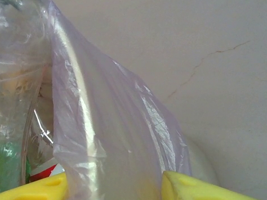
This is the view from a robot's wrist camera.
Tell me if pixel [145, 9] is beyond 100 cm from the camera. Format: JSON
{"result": false}

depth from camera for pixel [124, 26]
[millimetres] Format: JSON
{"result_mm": 502}

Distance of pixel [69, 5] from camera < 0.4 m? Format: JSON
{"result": false}

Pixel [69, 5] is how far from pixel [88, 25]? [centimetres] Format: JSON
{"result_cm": 13.7}

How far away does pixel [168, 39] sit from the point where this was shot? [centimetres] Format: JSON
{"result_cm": 43.1}

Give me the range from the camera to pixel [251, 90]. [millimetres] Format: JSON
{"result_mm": 331}

